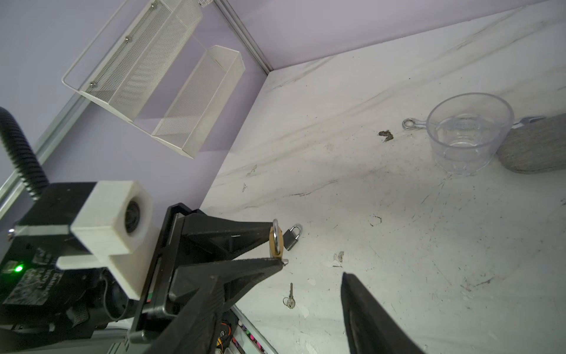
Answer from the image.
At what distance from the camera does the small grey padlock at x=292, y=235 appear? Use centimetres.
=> Roughly 42.4 cm
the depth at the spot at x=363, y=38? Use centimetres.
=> Roughly 57.4 cm
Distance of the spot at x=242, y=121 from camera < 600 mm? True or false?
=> False
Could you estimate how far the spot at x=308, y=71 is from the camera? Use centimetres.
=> Roughly 67.1 cm
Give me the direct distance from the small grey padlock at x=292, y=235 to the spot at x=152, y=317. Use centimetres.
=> Roughly 30.9 cm
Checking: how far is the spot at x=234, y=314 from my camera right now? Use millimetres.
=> Roughly 430 mm
